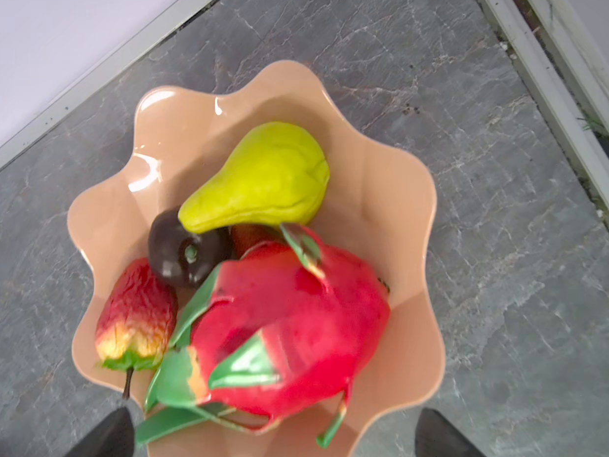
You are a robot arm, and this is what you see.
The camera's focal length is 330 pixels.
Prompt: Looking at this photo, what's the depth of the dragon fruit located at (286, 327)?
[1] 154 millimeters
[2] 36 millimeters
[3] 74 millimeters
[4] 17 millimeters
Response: 1

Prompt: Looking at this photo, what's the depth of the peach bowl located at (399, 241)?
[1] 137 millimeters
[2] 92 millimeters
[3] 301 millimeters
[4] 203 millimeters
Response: 4

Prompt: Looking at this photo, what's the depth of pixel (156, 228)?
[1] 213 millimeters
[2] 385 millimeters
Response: 1

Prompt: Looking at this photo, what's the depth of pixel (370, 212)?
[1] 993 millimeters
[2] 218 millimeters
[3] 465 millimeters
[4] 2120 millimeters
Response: 2

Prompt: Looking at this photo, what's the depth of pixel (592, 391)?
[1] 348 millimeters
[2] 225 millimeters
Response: 2

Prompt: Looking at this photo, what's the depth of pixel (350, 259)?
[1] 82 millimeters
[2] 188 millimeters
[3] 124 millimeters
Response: 2

